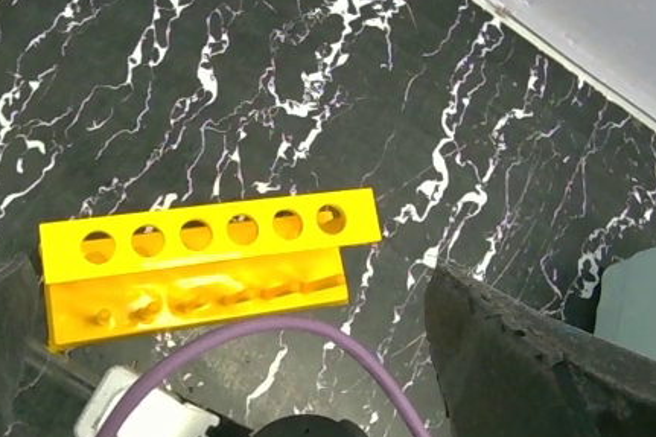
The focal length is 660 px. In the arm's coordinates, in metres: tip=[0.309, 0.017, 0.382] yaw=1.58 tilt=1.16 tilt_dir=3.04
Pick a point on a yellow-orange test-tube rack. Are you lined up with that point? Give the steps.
Yellow-orange test-tube rack: pixel (165, 265)
Going straight down, the gripper lands at: (114, 344)
Error right in the picture ~ 0.023 m
Error up in the picture ~ 0.047 m
Picture right, in the arm's axes = (cos(yaw), sin(yaw)) = (cos(1.58), sin(1.58)) = (-0.009, 1.000)
Picture up, in the arm's axes = (-sin(yaw), cos(yaw)) = (-1.000, -0.009)
Move = error right * picture right + error up * picture up = 0.023 * (-0.009, 1.000) + 0.047 * (-1.000, -0.009) = (-0.047, 0.023) m
Target = tip + move = (0.309, 0.017) + (-0.047, 0.023) = (0.262, 0.040) m
Length of the move = sqrt((-0.047)**2 + 0.023**2) = 0.052 m
Lined up (within 0.02 m)? 0.052 >= 0.02, so no
